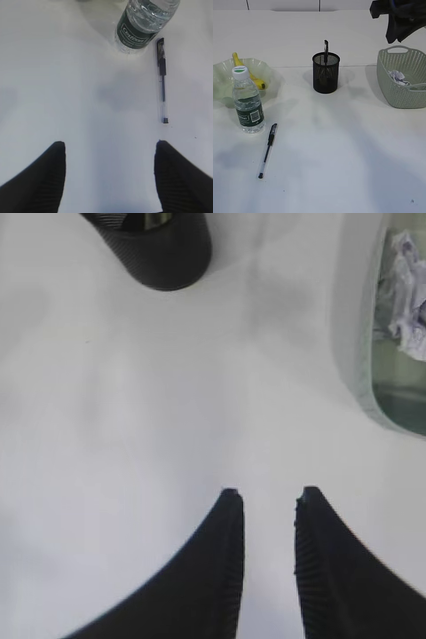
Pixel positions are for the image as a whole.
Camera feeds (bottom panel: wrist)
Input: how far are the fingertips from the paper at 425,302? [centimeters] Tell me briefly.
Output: About 25.3 cm from the paper at 425,302.
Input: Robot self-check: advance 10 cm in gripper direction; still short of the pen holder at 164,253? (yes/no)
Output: Yes
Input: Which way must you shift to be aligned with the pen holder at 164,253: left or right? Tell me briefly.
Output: From what I can see, left.
